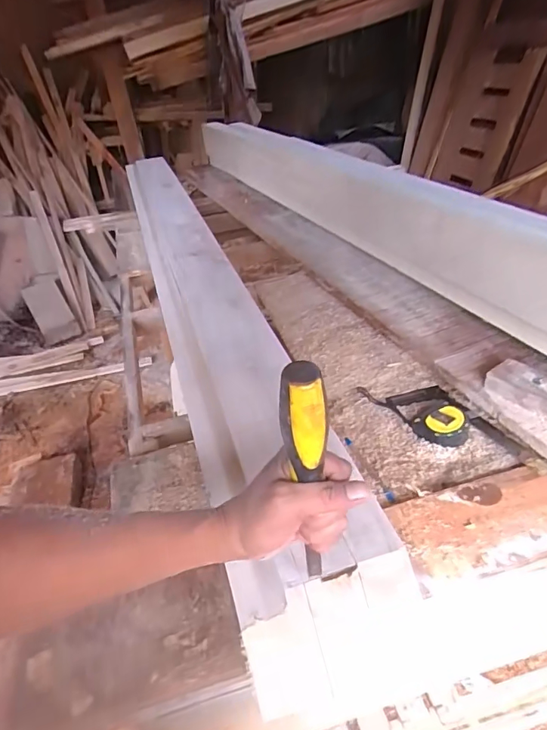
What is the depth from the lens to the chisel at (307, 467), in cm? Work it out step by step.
Opposite edges: (309, 360), (309, 576)
Physical size parallel to the image plane ≈ 16.4 cm
Apparent size = 576 − 360 = 216 px
Focal length ≈ 470 px
Distance from the camera = focal length × physical size / apparent size = 470 × 16.4 / 216 = 35.7 cm
